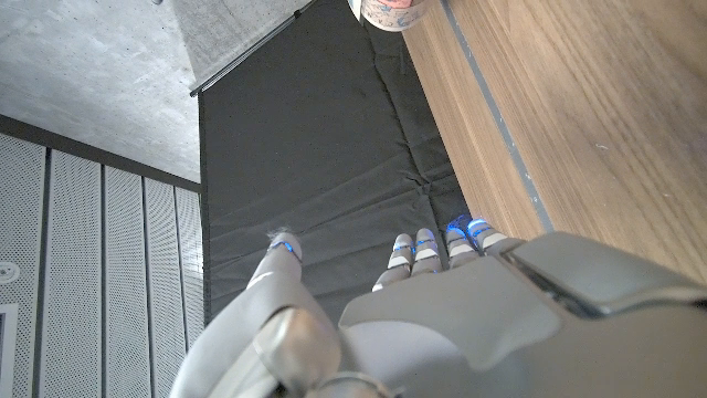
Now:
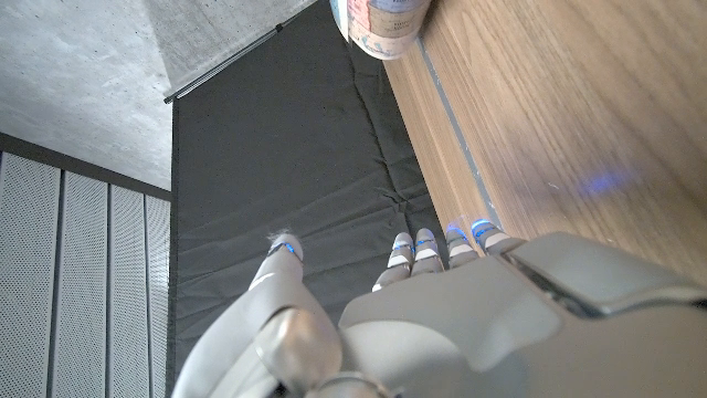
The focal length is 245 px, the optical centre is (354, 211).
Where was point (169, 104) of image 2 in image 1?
[194, 97]
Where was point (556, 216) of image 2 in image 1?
[603, 178]
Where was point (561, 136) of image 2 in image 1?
[614, 93]
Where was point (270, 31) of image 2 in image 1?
[288, 18]
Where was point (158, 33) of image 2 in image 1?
[183, 27]
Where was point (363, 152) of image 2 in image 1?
[386, 135]
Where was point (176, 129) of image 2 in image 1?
[202, 121]
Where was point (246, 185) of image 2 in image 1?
[271, 172]
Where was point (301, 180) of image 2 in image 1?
[323, 166]
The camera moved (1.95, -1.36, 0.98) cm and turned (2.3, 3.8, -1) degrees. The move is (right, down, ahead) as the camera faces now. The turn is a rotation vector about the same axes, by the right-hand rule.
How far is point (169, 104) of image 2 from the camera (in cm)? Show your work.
Same point in image 1: (194, 97)
Lens distortion: small, but non-square pixels can throw off triangulation
Depth ≈ 110.8 cm
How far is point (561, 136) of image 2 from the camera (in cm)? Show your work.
Same point in image 1: (614, 93)
Lens distortion: small, but non-square pixels can throw off triangulation
Depth ≈ 14.2 cm
